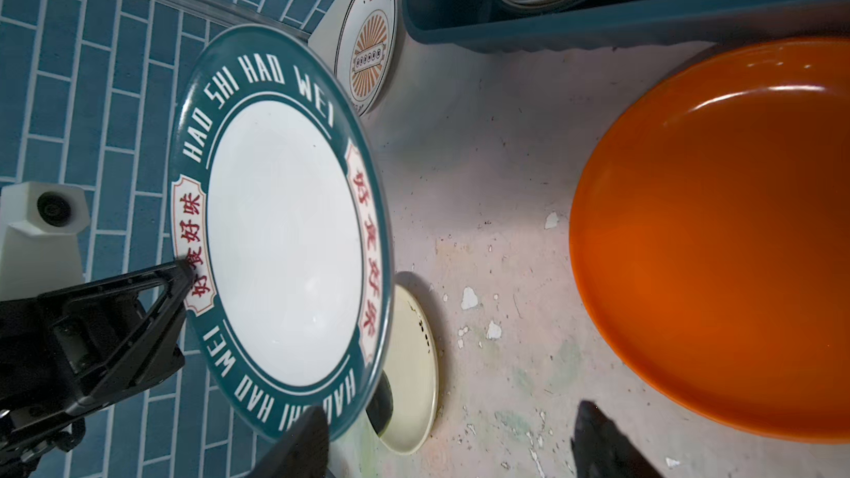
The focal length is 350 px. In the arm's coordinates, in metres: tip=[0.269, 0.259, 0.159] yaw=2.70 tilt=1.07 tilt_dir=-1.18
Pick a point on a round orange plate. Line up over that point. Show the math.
Round orange plate: pixel (755, 241)
Where the gripper would land: (653, 358)
Gap right in the picture ≈ 0.042 m
Gap up in the picture ≈ 0.051 m
Picture right, in the arm's axes = (cos(yaw), sin(yaw)) = (cos(2.70), sin(2.70)) = (-0.904, 0.427)
Picture up, in the arm's axes = (-sin(yaw), cos(yaw)) = (-0.427, -0.904)
Move = gap right * picture right + gap up * picture up = 0.042 * (-0.904, 0.427) + 0.051 * (-0.427, -0.904) = (-0.060, -0.028) m
New position = tip + move = (0.269, 0.259) + (-0.060, -0.028) = (0.209, 0.231) m
Length of the move = sqrt((-0.060)^2 + (-0.028)^2) = 0.066 m
Lined up already (within 0.02 m)? 0.066 >= 0.02, so no
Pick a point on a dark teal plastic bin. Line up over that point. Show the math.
Dark teal plastic bin: pixel (692, 15)
Where the gripper would land: (653, 358)
Gap right in the picture ≈ 0.048 m
Gap up in the picture ≈ 0.119 m
Picture right, in the arm's axes = (cos(yaw), sin(yaw)) = (cos(2.70), sin(2.70)) = (-0.904, 0.427)
Picture up, in the arm's axes = (-sin(yaw), cos(yaw)) = (-0.427, -0.904)
Move = gap right * picture right + gap up * picture up = 0.048 * (-0.904, 0.427) + 0.119 * (-0.427, -0.904) = (-0.094, -0.087) m
New position = tip + move = (0.269, 0.259) + (-0.094, -0.087) = (0.175, 0.172) m
Length of the move = sqrt((-0.094)^2 + (-0.087)^2) = 0.128 m
Lined up already (within 0.02 m)? 0.128 >= 0.02, so no
